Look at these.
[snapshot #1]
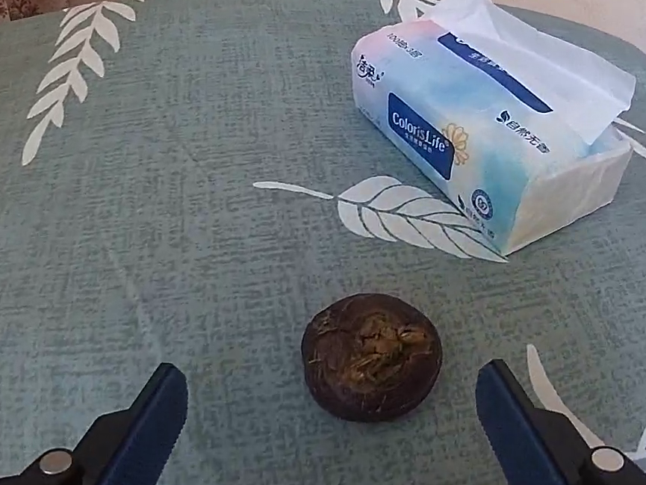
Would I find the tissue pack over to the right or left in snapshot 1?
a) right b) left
a) right

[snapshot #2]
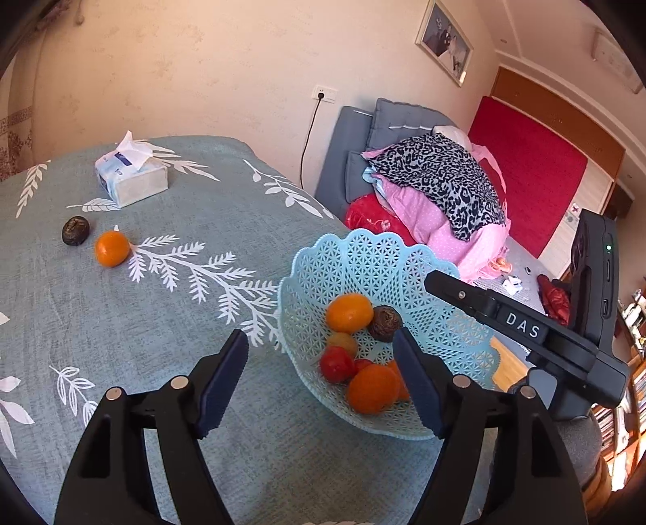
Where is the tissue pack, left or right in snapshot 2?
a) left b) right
a) left

